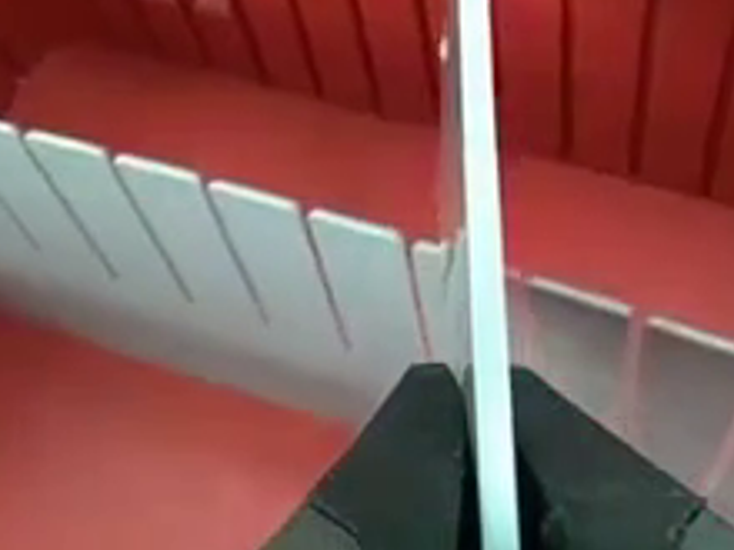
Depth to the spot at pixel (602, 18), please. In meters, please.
About 0.419m from the camera.
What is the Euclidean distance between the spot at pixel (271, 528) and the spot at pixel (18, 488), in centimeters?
11.4cm or so.
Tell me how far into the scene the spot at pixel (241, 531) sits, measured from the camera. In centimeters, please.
It's about 44.5cm away.
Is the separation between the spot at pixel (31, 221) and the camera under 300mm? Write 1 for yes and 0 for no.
0
